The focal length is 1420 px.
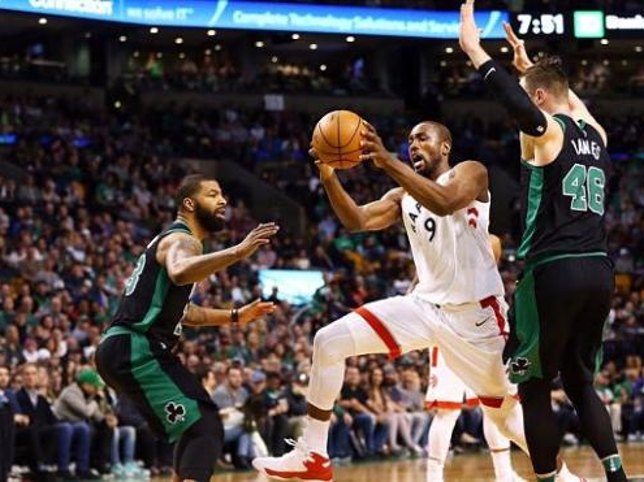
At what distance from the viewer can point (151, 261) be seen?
8313mm

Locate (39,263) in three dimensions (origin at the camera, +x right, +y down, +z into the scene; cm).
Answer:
(-427, 33, 2163)

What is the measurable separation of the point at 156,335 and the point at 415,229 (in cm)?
204

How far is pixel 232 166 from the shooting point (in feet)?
109

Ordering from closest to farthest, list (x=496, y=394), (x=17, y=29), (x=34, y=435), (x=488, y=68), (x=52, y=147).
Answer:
1. (x=488, y=68)
2. (x=496, y=394)
3. (x=34, y=435)
4. (x=52, y=147)
5. (x=17, y=29)

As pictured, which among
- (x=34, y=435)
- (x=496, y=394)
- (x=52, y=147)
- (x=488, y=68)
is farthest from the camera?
(x=52, y=147)

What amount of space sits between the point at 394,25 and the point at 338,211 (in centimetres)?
2767

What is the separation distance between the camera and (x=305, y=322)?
75.7ft

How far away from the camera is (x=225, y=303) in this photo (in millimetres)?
22694

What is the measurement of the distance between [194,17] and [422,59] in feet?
31.9

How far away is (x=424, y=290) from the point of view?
9328 mm

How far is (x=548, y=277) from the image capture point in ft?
25.7

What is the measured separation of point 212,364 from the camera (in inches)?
731

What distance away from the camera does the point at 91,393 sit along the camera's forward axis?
16.5 m

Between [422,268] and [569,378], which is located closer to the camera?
[569,378]

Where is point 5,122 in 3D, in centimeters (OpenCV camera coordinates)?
(-654, -245, 2964)

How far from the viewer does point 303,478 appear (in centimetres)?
890

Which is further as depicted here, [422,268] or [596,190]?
[422,268]

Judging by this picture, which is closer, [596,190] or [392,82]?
[596,190]

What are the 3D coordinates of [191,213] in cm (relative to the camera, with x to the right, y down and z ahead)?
(-78, -16, 858)

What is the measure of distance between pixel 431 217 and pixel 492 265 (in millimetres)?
512

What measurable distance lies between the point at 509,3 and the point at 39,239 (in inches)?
728

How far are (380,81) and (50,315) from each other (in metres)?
22.2
